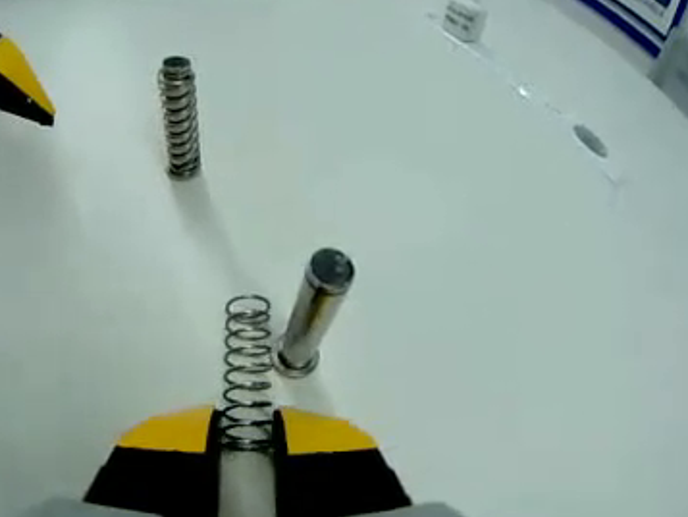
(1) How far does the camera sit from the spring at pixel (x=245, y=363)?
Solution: 132 millimetres
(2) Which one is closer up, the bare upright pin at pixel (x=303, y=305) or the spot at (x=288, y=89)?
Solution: The bare upright pin at pixel (x=303, y=305)
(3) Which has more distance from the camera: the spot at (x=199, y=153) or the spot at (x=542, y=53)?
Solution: The spot at (x=542, y=53)
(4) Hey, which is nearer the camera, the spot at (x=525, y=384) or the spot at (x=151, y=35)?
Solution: The spot at (x=525, y=384)
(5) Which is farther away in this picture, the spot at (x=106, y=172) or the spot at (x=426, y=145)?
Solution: The spot at (x=426, y=145)
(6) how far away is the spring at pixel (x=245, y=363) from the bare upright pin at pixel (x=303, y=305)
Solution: 46 millimetres
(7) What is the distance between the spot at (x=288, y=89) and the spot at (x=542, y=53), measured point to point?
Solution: 375 millimetres
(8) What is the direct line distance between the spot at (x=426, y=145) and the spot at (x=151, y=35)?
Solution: 216 millimetres
